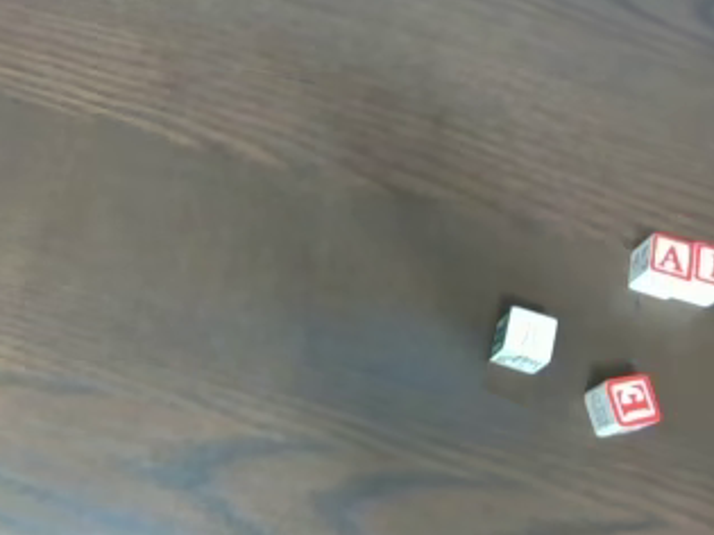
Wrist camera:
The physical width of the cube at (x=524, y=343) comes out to 3.5 cm.
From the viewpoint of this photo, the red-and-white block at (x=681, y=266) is 48.3 cm away.
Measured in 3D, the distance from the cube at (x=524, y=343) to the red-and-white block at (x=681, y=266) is 12.7 cm.
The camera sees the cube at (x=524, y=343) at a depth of 45.3 cm.
